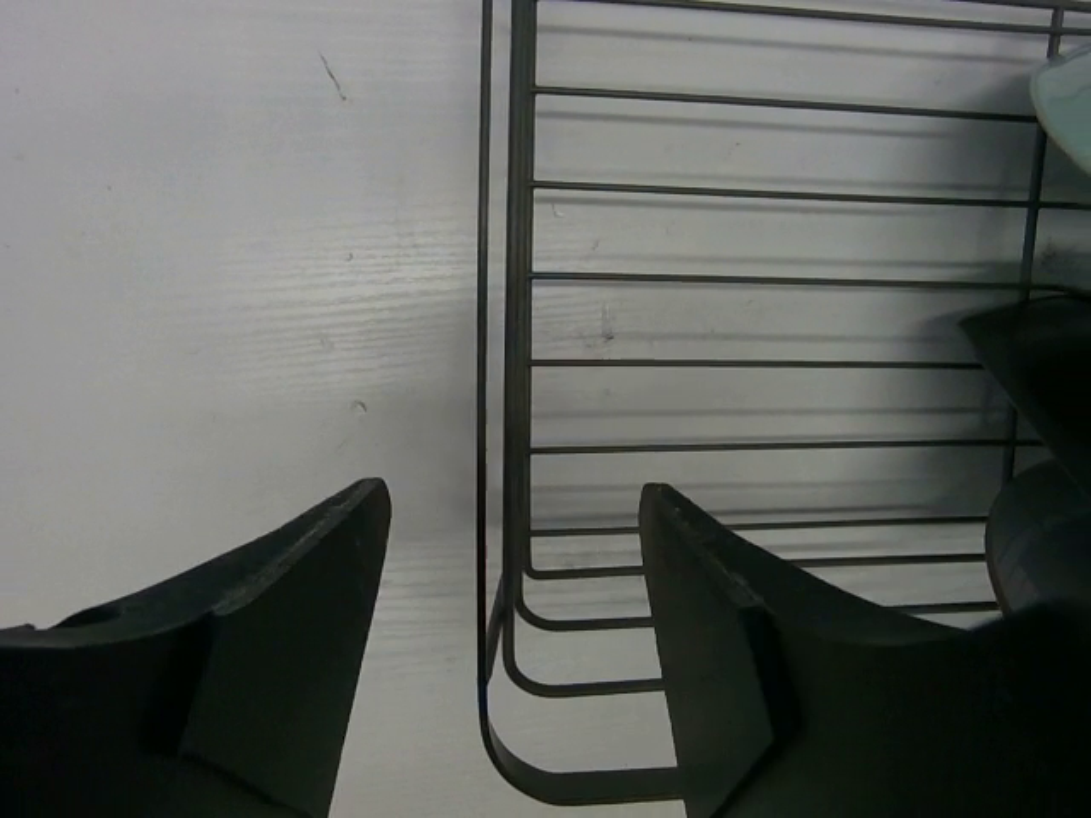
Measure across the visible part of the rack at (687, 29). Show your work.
True size ≈ 21.4 cm
Opposite edges: (478, 403), (1003, 403)
Size in the image = 1003 − 478 = 525 px
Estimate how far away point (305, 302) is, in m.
0.235
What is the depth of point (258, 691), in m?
0.085
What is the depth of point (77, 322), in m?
0.228
